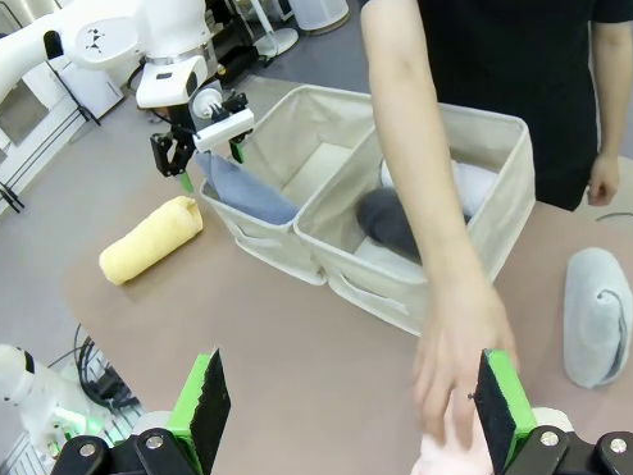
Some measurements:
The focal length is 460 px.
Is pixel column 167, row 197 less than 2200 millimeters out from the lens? Yep
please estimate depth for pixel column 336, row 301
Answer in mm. 676
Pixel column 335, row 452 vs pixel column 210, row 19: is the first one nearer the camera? Yep
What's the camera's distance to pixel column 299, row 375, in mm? 623
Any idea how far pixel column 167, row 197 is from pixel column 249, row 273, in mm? 352
